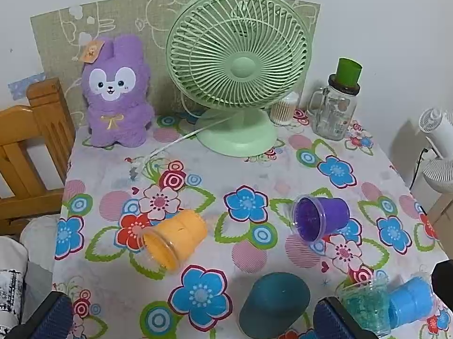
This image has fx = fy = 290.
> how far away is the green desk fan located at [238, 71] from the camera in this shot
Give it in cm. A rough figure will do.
37 centimetres
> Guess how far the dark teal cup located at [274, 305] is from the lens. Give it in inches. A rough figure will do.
11 inches
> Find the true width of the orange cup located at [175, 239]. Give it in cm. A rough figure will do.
6 centimetres
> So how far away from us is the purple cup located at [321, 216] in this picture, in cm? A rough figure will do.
39 centimetres
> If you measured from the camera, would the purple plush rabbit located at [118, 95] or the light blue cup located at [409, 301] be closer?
the light blue cup
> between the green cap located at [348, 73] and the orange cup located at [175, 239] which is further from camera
the green cap
